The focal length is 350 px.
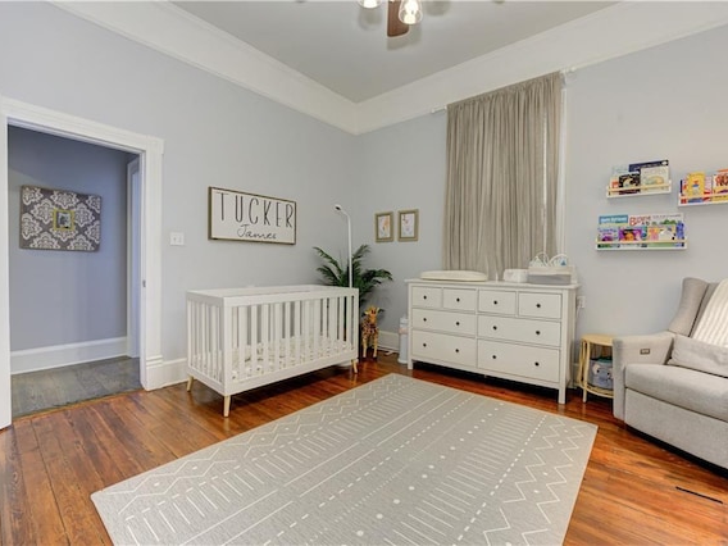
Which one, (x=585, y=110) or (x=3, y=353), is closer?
(x=3, y=353)

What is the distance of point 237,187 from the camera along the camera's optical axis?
3438 mm

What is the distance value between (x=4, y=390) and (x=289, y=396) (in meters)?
1.69

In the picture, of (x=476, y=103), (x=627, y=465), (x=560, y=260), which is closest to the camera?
(x=627, y=465)

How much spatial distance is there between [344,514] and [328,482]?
223 mm

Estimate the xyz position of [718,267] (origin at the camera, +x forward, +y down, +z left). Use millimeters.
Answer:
(2329, -40, -2495)

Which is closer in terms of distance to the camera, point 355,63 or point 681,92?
point 681,92

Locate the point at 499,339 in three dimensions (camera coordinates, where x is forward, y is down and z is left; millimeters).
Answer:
(2882, 555, -1143)

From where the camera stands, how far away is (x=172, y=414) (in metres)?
2.44

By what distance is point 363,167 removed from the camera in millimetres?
4577

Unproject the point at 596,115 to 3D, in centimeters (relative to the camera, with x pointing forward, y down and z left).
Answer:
(283, -131, -195)

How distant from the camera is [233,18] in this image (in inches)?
119

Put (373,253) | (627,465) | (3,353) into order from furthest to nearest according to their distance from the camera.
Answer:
1. (373,253)
2. (3,353)
3. (627,465)

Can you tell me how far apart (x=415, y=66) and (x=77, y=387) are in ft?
14.0

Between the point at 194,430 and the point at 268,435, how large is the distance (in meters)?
0.49

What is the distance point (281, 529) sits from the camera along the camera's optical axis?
1.38 metres

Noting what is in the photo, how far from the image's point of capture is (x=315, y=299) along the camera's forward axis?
302 cm

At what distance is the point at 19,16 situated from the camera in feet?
7.58

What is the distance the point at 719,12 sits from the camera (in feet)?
7.55

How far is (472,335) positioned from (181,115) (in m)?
3.12

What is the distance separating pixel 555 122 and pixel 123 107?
3.49 metres

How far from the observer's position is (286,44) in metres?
3.35

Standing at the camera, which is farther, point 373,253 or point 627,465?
point 373,253
